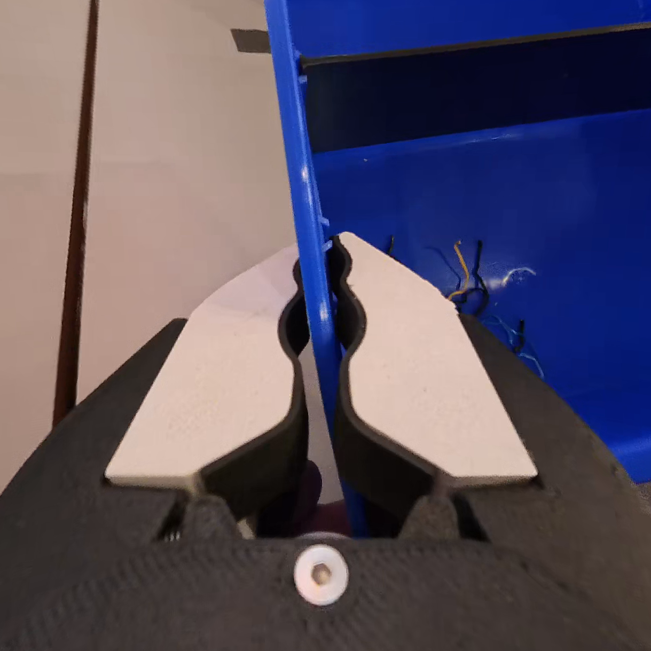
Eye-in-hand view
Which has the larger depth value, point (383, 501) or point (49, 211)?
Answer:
point (49, 211)
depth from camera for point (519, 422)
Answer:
7.3 cm
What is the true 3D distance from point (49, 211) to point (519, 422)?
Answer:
35.5 cm
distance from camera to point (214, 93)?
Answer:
40.5 cm
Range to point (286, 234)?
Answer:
34.2 cm
